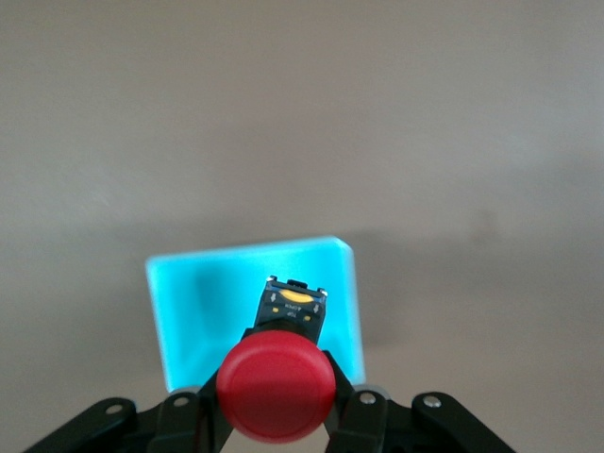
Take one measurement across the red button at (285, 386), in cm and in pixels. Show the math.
Actual size ≈ 3.9 cm
Opposite edges: (217, 386), (334, 386)
Apparent size = 334 - 217 = 117 px
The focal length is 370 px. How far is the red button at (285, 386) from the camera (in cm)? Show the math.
Depth = focal length · actual size / apparent size = 370 · 3.9 / 117 = 12.3 cm
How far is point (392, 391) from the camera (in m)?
0.340
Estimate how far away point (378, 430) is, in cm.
9.5
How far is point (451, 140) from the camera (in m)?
0.313
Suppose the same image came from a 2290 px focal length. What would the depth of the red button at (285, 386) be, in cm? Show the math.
Depth = focal length · actual size / apparent size = 2290 · 3.9 / 117 = 76.3 cm
